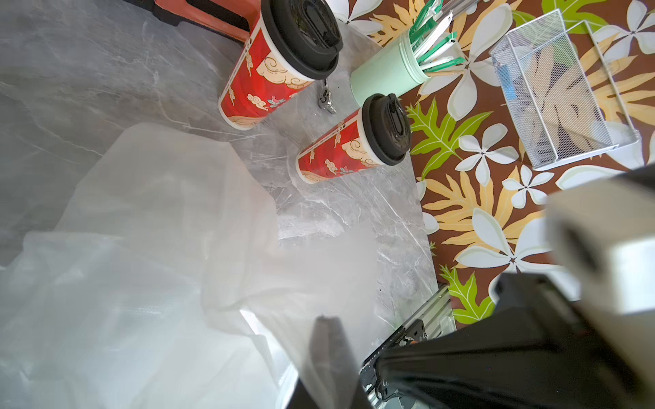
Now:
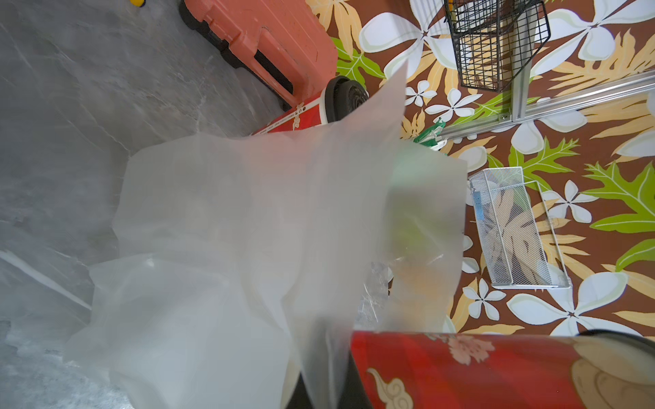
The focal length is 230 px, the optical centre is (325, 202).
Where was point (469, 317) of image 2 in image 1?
[513, 209]
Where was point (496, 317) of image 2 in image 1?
[545, 200]
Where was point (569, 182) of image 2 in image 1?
[633, 4]
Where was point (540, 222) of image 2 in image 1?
[592, 74]
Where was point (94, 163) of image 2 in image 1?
[78, 177]
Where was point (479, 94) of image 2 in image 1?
out of view
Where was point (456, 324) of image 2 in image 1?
[500, 220]
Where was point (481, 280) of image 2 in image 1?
[522, 167]
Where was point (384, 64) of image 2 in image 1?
out of view
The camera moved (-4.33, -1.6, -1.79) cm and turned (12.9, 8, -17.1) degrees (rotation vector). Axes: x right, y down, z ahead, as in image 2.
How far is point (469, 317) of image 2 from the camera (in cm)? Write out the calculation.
Same point in image 1: (513, 209)
Lens distortion: small, but non-square pixels can throw off triangulation
Estimated depth: about 63.2 cm
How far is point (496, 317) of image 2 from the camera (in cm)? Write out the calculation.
Same point in image 1: (545, 200)
Lens distortion: small, but non-square pixels can throw off triangulation
Estimated depth: about 59.7 cm
